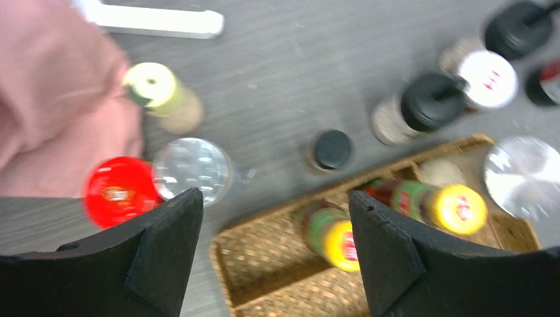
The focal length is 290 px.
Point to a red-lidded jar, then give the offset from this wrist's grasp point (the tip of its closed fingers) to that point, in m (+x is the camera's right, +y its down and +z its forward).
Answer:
[117,191], offset (-0.135, 0.009, 0.091)

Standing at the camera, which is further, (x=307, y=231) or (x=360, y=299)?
(x=360, y=299)

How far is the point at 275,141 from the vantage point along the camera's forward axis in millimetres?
387

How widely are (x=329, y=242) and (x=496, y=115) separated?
1.187 feet

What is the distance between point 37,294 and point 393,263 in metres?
0.09

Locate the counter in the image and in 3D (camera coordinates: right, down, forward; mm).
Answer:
[277, 86], at (-3, -101, 395)

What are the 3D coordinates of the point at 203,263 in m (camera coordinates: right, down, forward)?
(-0.099, 0.133, 0.368)

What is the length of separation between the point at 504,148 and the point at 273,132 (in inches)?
9.86

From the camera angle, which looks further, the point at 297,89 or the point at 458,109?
the point at 297,89

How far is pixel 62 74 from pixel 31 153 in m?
0.19

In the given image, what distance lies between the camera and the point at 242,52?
39.9 cm

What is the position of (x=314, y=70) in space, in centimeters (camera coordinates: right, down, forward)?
(4.9, -12.5, 39.8)

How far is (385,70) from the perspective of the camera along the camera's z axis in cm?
40.1

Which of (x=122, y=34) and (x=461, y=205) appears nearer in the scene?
(x=461, y=205)

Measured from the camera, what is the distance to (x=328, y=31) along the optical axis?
0.41 m

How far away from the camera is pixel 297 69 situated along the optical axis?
0.40 m

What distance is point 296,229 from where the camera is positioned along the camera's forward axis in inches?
14.70

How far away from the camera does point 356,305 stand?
14.38 inches

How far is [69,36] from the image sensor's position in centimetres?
23.5
